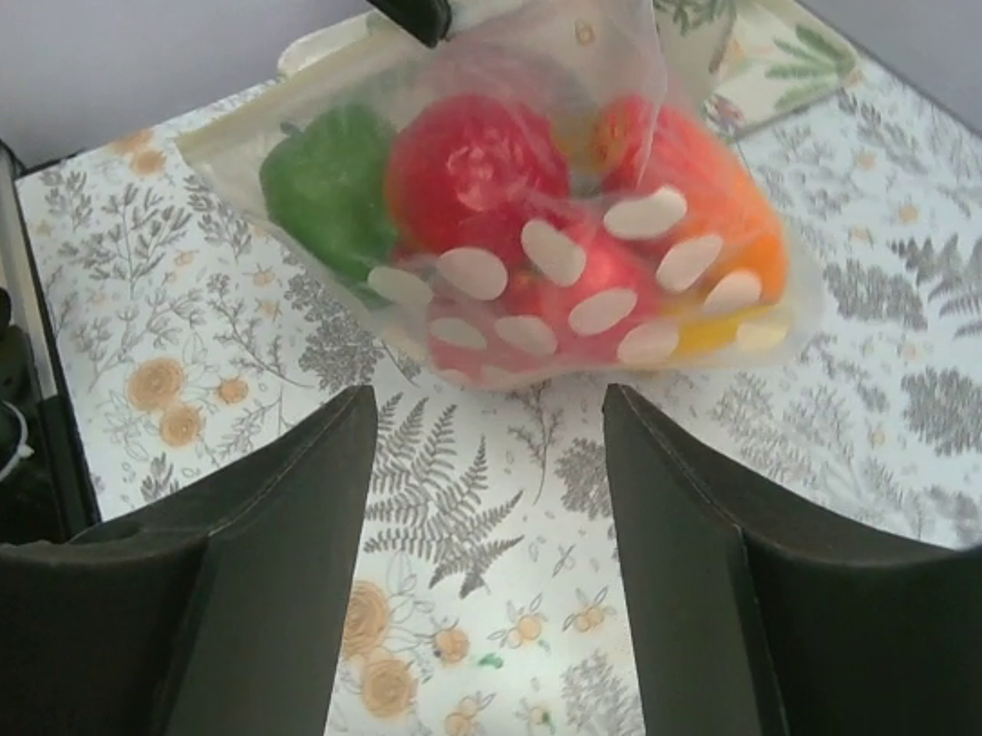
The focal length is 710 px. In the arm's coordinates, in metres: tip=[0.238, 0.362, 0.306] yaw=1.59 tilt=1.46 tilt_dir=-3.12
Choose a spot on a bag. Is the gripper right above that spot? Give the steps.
Bag: pixel (519, 203)
Going straight down, the gripper lands at: (527, 638)
Gap right in the image ≈ 0.006 m
Gap up in the image ≈ 0.098 m
Image right, in the arm's axes = (cos(yaw), sin(yaw)) = (cos(1.59), sin(1.59)) = (-0.019, 1.000)
Image up, in the arm's axes = (-sin(yaw), cos(yaw)) = (-1.000, -0.019)
Move = gap right × image right + gap up × image up = 0.006 × (-0.019, 1.000) + 0.098 × (-1.000, -0.019) = (-0.098, 0.004) m
Target = tip + move = (0.238, 0.362) + (-0.098, 0.004) = (0.140, 0.366) m
Distance to move = √((-0.098)² + 0.004²) = 0.098 m
Lined up (within 0.02 m)? 0.098 ≥ 0.02, so no
